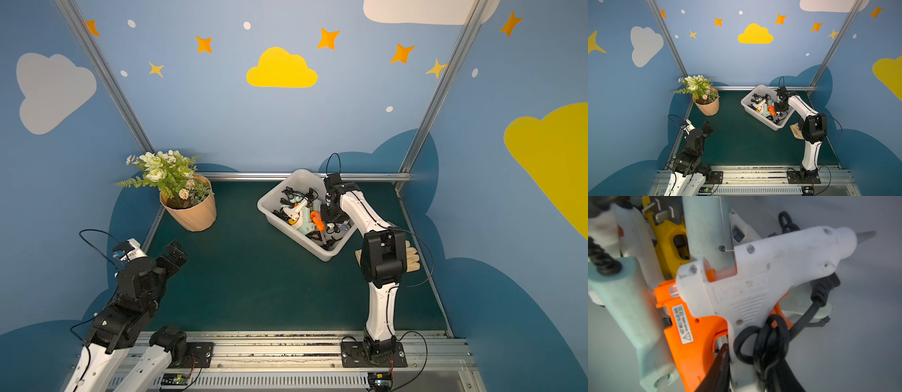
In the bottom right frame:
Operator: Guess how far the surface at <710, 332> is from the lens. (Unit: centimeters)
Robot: 8.7 cm
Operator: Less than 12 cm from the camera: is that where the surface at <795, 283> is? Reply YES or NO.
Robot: YES
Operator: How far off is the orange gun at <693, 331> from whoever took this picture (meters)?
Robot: 0.085 m
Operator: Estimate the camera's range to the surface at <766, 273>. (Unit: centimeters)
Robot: 6.9 cm
